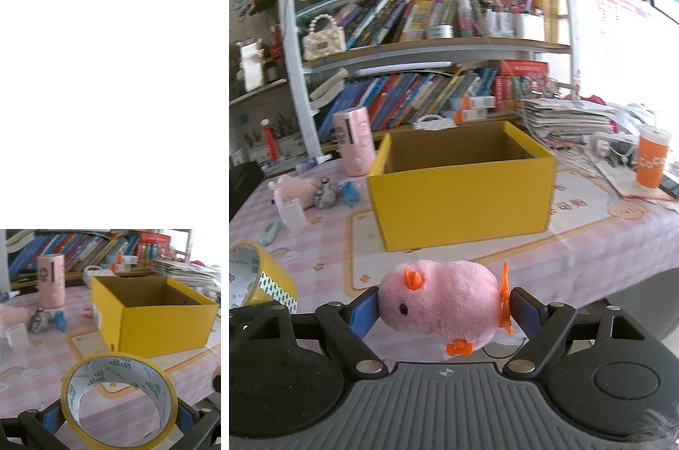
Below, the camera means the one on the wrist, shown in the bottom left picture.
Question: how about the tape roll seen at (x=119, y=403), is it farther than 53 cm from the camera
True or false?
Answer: False.

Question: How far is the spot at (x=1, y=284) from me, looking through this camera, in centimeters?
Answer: It's roughly 61.9 cm from the lens.

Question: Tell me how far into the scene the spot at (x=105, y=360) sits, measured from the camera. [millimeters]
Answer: 152 mm.

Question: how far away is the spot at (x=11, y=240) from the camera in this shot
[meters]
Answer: I'd estimate 0.593 m.

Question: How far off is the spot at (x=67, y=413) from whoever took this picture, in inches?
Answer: Maybe 4.3 in.

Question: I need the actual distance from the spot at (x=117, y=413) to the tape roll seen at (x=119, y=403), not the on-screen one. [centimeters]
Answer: Estimated: 1.9 cm.

